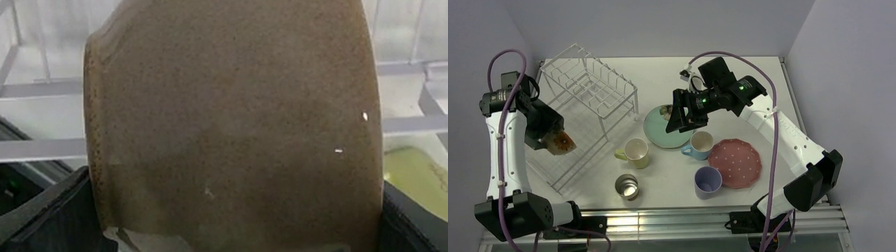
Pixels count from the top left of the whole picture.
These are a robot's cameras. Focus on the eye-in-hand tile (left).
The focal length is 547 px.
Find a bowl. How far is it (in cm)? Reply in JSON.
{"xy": [235, 96], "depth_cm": 11.6}
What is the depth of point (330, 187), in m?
0.115
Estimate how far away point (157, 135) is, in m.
0.120
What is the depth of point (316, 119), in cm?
11.3
